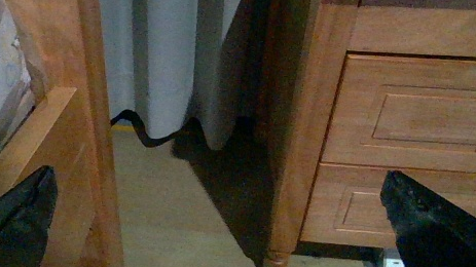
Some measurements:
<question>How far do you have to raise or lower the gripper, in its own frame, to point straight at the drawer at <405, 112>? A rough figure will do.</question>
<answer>0.16 m down</answer>
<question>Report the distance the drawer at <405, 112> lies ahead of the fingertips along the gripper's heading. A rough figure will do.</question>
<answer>0.29 m</answer>
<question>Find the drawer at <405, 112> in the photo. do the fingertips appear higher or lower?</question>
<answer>lower</answer>
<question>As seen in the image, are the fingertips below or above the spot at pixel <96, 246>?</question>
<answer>above</answer>
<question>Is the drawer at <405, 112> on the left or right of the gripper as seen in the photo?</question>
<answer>right</answer>
